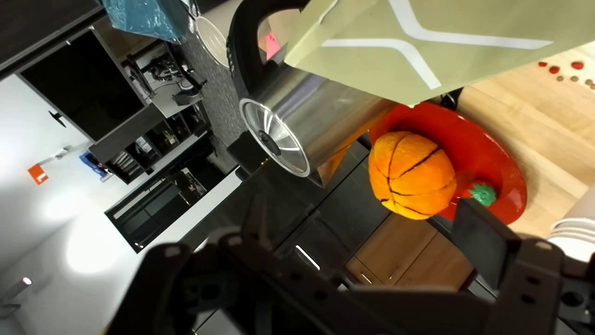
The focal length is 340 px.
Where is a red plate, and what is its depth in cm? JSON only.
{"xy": [504, 162], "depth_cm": 45.2}
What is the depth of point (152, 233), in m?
5.051
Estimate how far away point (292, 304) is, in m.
0.081
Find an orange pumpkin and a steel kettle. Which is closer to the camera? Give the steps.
Orange pumpkin: at (411, 174), depth ≈ 49.3 cm
Steel kettle: at (321, 109), depth ≈ 36.3 cm
Depths: 36.3 < 49.3
Answer: steel kettle
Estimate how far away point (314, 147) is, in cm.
36.5
